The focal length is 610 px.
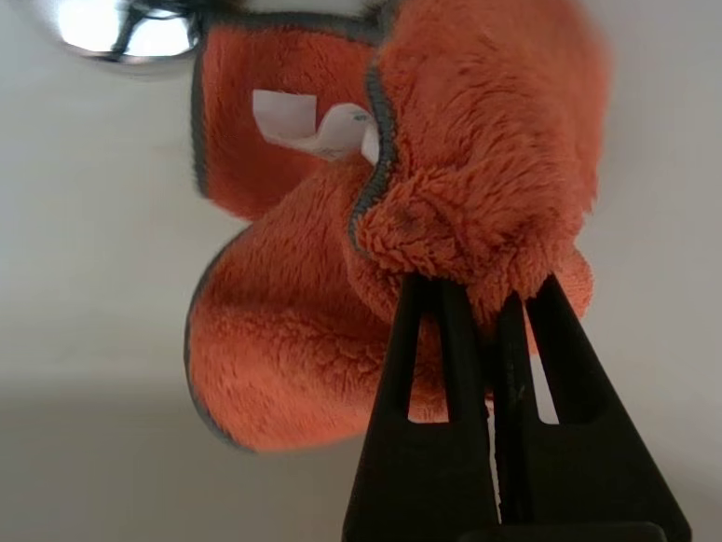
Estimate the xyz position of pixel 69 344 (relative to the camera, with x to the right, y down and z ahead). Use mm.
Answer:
(-112, 29, 247)

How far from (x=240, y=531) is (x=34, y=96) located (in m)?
0.177

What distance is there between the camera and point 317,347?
139 millimetres

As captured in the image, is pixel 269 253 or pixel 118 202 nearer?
pixel 269 253

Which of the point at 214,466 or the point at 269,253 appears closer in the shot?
the point at 269,253

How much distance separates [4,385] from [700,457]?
275 mm

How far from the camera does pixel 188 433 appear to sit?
0.805 ft

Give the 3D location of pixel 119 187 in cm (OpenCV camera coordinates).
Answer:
(-8.7, -3.1, 23.1)

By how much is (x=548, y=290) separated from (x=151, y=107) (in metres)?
0.169

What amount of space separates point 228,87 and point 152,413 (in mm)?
134

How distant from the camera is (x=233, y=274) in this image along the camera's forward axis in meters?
0.153

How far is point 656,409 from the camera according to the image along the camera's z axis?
0.231 m

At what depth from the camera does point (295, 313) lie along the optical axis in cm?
14.3

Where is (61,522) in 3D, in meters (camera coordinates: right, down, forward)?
(-0.114, 0.097, 0.246)

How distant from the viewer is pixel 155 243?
236 millimetres

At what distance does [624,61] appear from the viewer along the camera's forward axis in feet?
0.645

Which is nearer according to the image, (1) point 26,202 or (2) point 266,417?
(2) point 266,417

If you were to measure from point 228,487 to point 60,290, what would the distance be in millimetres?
99

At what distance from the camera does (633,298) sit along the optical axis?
0.729 ft

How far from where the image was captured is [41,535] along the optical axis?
245 millimetres

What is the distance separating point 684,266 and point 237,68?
170 millimetres
